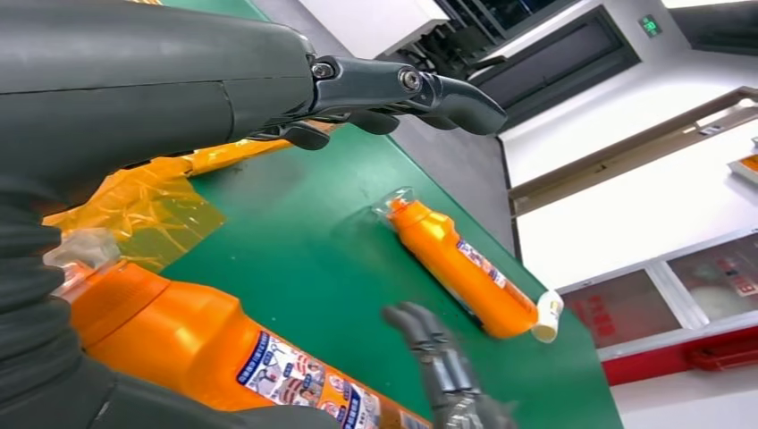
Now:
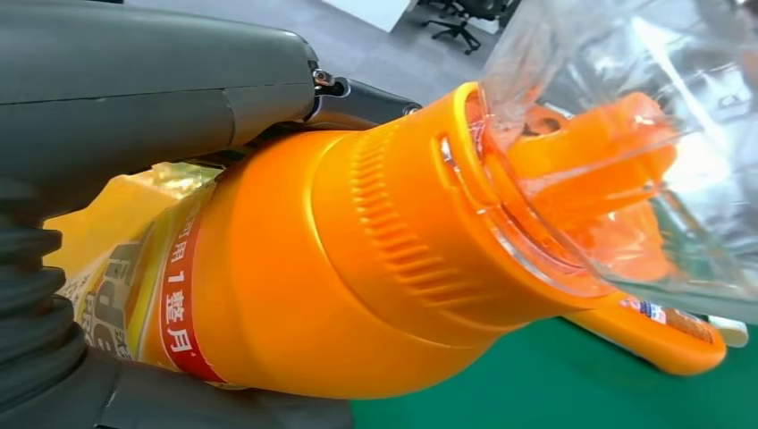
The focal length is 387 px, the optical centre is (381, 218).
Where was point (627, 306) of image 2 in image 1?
[480, 267]
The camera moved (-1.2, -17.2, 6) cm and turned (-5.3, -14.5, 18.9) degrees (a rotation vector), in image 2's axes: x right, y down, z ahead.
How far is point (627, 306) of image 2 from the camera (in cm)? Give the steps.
Same point in image 1: (480, 267)
Lens distortion: small
With the camera's turn undone = (480, 267) rotated by (5.3, 14.5, -18.9) degrees = (598, 179)
Shift in y = 179 - 306 = -127 px
Pixels from centre = 179 - 218 = -39 px
Depth = (focal length * move down - pixels from centre * move ahead) / shift = (387 * (-17.2) - (-39) * 6) / (-127) = (-6656.4 - (-234)) / (-127) = -6422.4 / (-127) = 50.6 cm
